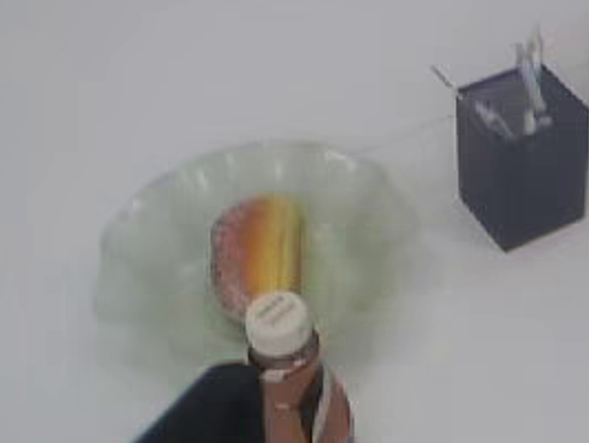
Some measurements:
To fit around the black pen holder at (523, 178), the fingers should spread 9.4 centimetres.
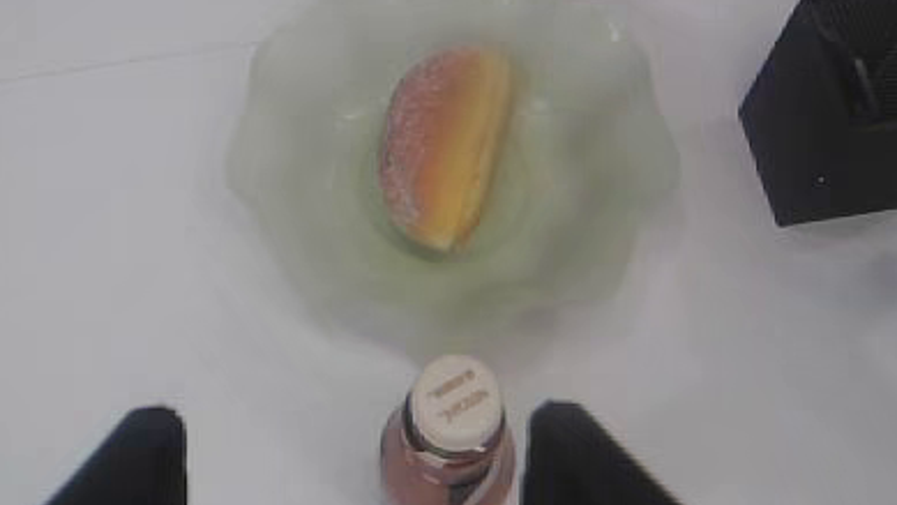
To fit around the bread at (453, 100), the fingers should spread 5.7 centimetres.
